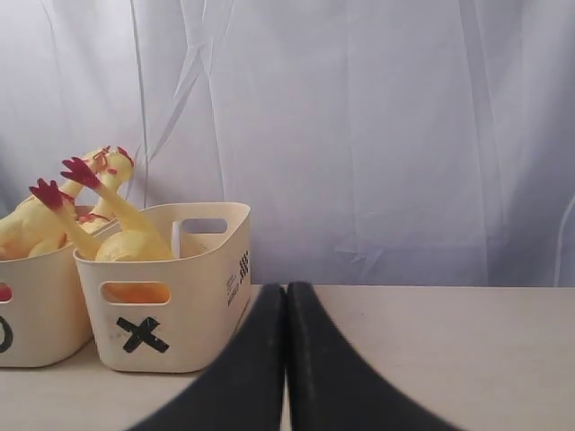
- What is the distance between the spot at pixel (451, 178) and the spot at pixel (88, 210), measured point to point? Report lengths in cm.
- 61.3 cm
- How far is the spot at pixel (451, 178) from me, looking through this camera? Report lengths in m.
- 0.771 m
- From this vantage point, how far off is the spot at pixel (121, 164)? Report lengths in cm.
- 75.1 cm
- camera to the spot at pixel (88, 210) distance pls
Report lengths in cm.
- 72.7 cm
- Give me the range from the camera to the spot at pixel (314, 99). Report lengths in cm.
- 76.5 cm
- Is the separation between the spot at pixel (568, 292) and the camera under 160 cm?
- yep
